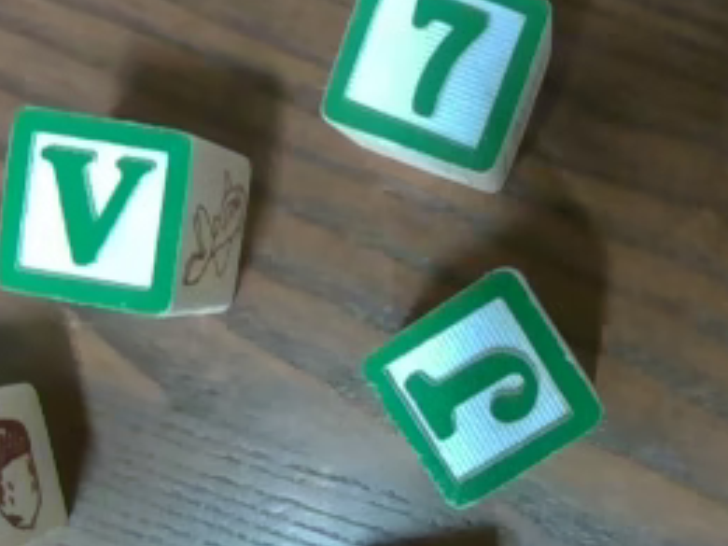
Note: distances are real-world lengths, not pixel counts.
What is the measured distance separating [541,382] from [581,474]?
3.8 cm

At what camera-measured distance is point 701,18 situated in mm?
169

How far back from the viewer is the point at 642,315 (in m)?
0.171

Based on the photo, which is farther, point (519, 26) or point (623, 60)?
point (623, 60)

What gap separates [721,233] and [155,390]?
0.116 metres

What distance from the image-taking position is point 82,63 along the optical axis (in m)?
0.193

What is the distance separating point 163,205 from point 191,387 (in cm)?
4.6

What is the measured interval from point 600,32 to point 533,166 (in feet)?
0.093

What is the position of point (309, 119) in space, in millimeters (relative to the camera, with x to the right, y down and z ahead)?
(-10, -29, 184)

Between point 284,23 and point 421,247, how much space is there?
0.165 ft

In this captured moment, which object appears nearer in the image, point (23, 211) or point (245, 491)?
point (23, 211)

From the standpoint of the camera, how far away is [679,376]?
169 millimetres

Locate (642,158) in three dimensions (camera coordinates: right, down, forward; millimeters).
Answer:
(53, -22, 171)

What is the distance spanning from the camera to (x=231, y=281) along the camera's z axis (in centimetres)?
18.2

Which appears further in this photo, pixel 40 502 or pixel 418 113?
pixel 40 502

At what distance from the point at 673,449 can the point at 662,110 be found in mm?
66

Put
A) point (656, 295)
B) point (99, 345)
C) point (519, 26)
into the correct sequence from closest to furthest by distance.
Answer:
point (519, 26), point (656, 295), point (99, 345)

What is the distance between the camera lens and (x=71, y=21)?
0.634 ft

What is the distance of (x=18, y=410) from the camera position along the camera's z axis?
185 millimetres

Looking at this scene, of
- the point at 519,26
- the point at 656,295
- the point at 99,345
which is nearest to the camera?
the point at 519,26

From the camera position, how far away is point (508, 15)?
14.6 centimetres

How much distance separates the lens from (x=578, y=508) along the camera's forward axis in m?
0.172

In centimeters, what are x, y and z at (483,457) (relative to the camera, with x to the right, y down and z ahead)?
(1.9, 3.0, 14.6)
